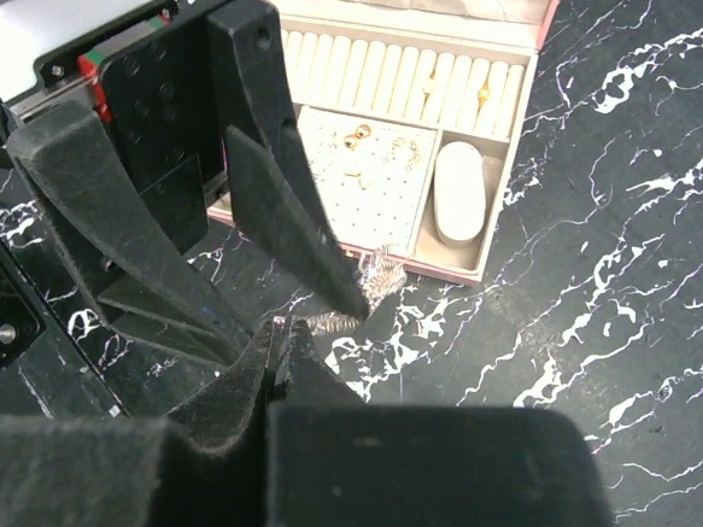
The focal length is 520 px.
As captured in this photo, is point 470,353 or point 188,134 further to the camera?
point 470,353

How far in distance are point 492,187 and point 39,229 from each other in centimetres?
45.4

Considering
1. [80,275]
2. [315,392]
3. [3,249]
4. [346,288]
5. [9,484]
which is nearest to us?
[9,484]

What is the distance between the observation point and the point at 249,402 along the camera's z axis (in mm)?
83

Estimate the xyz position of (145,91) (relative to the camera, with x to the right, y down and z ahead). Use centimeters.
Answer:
(-6.2, -5.2, 15.2)

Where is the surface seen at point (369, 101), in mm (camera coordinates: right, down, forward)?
(13, -127, 414)

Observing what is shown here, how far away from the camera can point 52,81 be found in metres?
0.138

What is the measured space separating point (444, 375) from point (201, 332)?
30.8 cm

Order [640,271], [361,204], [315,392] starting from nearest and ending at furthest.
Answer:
[315,392]
[361,204]
[640,271]

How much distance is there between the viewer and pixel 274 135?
0.179 meters

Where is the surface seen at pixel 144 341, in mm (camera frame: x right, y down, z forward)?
(-81, 30, 197)

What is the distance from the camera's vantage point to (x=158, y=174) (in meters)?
0.177

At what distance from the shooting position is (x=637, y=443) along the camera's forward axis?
1.398 ft

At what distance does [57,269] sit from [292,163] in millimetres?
439

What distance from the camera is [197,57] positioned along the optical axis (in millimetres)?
162

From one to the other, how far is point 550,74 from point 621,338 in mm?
229

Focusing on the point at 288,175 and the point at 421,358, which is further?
the point at 421,358

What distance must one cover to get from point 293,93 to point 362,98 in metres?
0.057

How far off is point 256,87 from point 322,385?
4.42 inches

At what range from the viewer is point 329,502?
1.19 inches

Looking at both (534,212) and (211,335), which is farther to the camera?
(534,212)

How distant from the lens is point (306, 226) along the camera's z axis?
19.3 centimetres

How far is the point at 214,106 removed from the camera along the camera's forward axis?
0.595 ft
